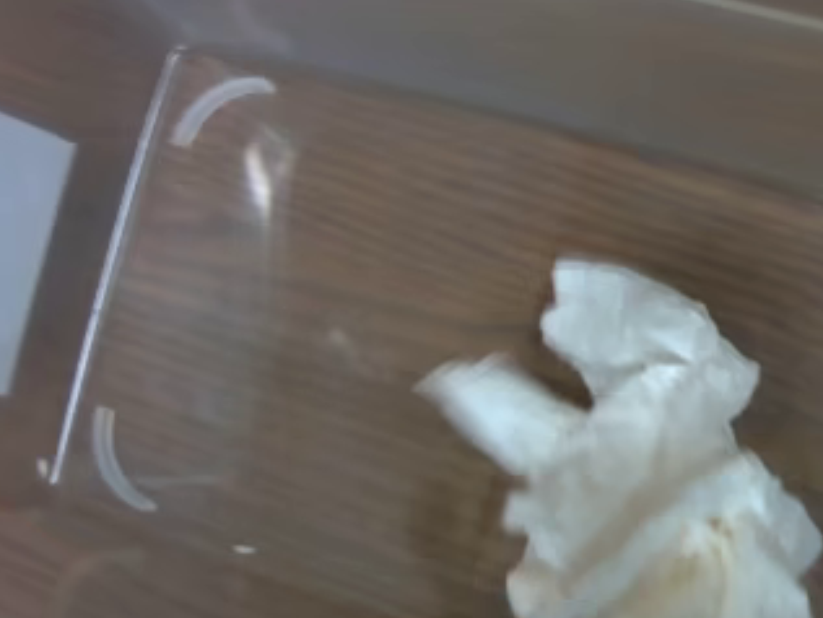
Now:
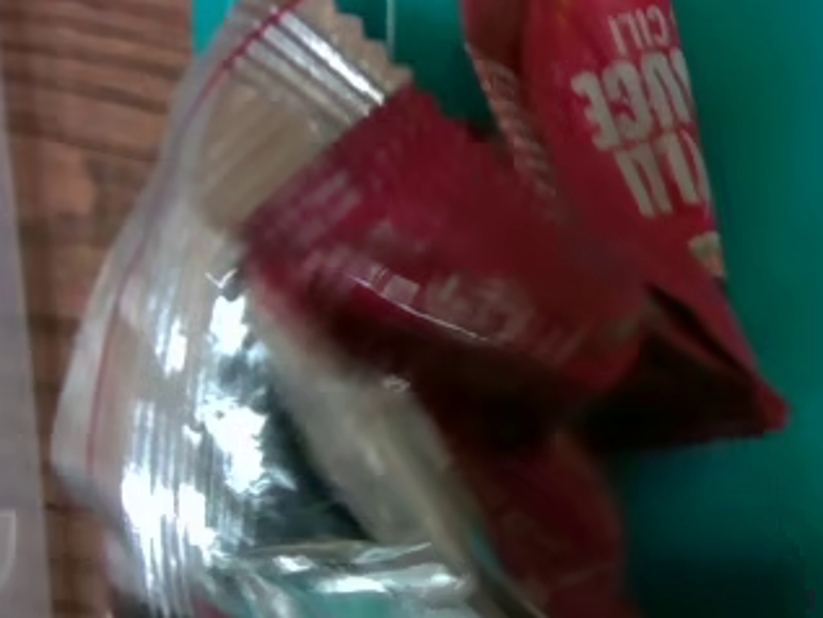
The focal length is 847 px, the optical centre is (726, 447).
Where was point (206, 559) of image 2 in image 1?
out of view
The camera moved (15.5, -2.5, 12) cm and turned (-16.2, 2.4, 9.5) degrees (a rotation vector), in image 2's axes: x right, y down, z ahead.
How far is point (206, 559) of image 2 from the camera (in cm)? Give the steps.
Same point in image 1: out of view, so can't triangulate
Depth ~ 8.7 cm
